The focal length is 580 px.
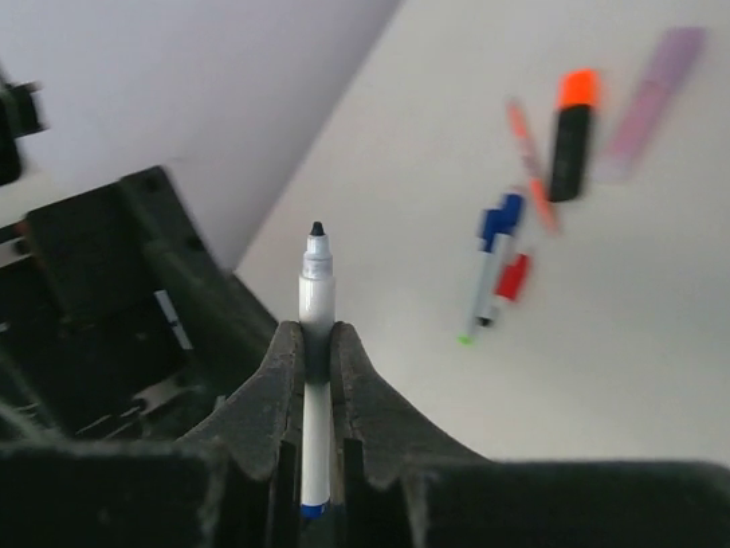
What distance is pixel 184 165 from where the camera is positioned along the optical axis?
2.306ft

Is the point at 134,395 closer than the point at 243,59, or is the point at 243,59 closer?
the point at 134,395

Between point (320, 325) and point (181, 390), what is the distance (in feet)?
0.429

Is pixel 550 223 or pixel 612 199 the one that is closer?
pixel 612 199

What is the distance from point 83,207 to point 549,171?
12.71 inches

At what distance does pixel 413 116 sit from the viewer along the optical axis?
591mm

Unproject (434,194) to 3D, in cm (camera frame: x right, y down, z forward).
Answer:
(6.1, -7.1, 52.2)

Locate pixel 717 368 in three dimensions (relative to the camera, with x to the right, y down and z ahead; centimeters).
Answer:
(18.2, 4.9, 31.1)

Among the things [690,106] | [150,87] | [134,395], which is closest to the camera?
[134,395]

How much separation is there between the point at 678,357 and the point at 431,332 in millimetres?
177

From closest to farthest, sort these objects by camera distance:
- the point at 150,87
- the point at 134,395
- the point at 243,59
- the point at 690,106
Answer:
the point at 134,395
the point at 690,106
the point at 150,87
the point at 243,59

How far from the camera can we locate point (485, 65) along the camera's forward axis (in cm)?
54.6

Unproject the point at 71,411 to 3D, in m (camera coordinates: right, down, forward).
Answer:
(-0.112, 0.053, 0.213)

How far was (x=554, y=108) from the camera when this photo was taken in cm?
46.3

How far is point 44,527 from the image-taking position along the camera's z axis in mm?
31

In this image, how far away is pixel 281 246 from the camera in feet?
2.196

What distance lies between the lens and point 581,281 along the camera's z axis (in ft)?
1.268

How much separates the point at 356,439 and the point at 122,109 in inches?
26.14

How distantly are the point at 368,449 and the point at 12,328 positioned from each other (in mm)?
192

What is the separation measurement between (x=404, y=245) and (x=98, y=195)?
32.4 centimetres

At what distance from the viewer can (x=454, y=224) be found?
0.488 metres

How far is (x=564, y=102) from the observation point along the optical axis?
446mm

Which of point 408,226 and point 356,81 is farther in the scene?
point 356,81
